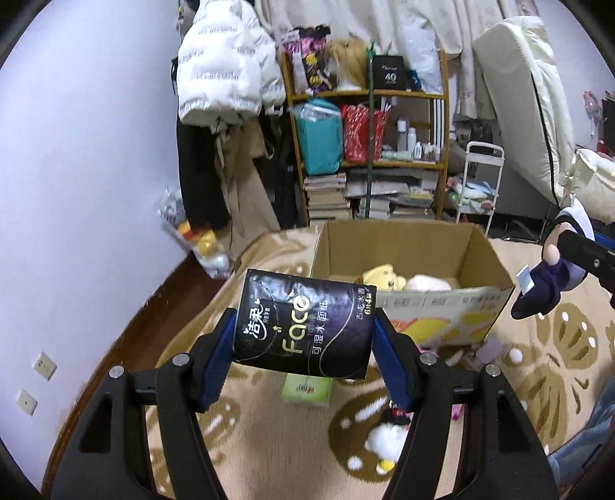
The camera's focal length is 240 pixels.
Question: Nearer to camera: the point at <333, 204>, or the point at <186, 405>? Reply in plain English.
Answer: The point at <186, 405>, it seems.

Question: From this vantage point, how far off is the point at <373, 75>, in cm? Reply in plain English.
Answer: About 74.2 centimeters from the camera.

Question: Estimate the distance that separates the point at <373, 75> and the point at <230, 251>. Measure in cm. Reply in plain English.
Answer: The distance is about 102.9 centimeters.

